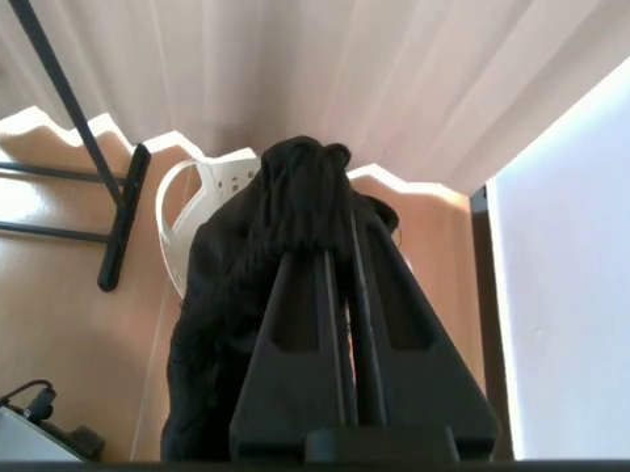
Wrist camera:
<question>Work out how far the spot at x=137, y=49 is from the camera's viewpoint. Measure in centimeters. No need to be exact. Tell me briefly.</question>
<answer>90 centimetres from the camera.</answer>
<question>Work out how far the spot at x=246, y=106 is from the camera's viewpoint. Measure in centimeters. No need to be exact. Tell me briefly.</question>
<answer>105 centimetres from the camera.</answer>
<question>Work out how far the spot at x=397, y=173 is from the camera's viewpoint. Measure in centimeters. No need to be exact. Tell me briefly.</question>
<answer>130 centimetres from the camera.</answer>
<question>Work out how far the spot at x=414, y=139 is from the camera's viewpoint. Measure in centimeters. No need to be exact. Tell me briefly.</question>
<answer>113 centimetres from the camera.</answer>
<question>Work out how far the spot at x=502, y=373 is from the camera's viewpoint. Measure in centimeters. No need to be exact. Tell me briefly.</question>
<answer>109 centimetres from the camera.</answer>
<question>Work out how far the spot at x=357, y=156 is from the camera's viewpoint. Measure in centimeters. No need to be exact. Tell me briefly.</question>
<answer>122 centimetres from the camera.</answer>
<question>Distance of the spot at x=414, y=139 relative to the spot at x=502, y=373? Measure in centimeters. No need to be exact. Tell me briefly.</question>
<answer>roughly 64 centimetres</answer>
